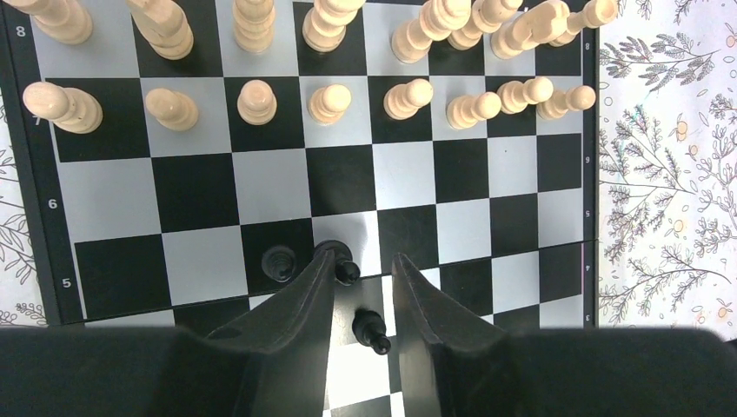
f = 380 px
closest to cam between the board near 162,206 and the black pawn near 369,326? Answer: the board
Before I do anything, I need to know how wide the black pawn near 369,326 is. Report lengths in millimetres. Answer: 16 mm
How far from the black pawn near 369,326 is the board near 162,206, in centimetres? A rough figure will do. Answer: 11 cm
